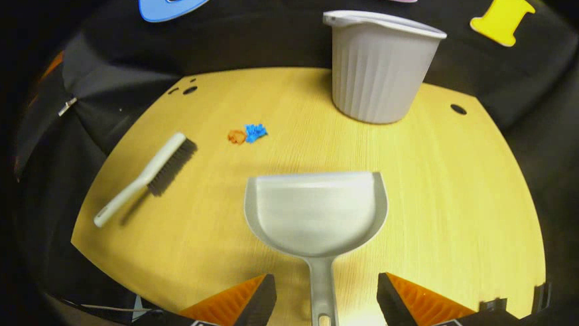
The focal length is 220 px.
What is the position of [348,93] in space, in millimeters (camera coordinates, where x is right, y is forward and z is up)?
(111, 391, 158)

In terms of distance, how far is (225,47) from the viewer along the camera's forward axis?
0.579m

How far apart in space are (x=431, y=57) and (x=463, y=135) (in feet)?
0.812

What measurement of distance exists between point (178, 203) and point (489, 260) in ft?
1.832

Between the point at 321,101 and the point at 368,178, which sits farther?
the point at 321,101

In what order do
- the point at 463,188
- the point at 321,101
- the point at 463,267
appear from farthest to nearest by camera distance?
the point at 321,101 > the point at 463,188 > the point at 463,267

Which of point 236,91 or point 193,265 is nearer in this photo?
point 193,265

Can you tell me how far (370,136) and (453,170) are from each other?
0.187m

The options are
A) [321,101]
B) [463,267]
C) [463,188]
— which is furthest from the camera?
[321,101]

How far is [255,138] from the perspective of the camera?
425 mm

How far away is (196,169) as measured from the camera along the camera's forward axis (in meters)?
0.396

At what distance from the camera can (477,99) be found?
0.486m

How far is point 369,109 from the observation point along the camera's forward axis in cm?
38.6

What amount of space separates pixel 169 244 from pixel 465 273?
18.96 inches

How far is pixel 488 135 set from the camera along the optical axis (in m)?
0.373

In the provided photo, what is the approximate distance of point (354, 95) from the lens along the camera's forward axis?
37.9 centimetres

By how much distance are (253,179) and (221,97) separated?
37.5 centimetres

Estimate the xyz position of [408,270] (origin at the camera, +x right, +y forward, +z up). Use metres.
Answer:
(0.159, 0.222, -0.166)

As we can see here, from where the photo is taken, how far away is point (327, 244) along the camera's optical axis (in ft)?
0.891

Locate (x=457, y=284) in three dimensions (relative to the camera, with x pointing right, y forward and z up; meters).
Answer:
(0.238, 0.186, -0.196)

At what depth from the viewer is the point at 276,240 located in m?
0.284

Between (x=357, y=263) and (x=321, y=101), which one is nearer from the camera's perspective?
(x=357, y=263)

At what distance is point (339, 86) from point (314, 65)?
26.2 cm
